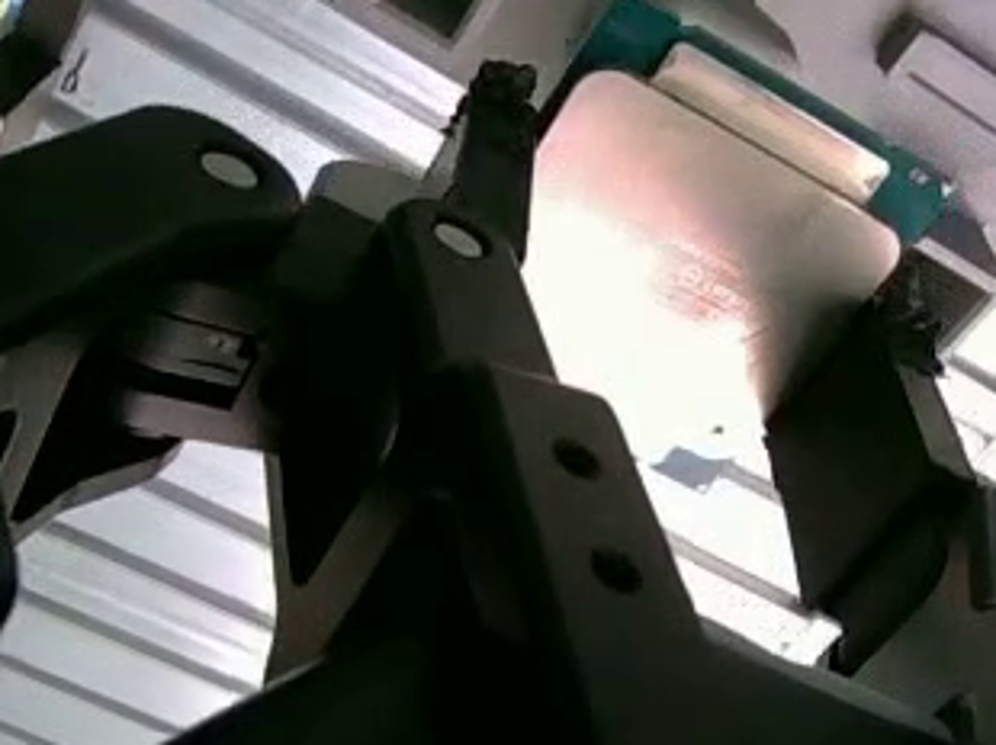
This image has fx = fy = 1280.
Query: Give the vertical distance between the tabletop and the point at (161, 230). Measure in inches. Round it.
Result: 11
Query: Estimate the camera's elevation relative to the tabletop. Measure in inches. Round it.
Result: 14
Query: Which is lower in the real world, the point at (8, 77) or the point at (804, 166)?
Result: point at (8, 77)
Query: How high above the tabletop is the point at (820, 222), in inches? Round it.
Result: 9
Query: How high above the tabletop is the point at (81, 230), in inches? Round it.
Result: 11
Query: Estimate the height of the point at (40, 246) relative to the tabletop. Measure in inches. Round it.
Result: 11
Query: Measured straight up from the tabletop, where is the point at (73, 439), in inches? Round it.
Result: 11
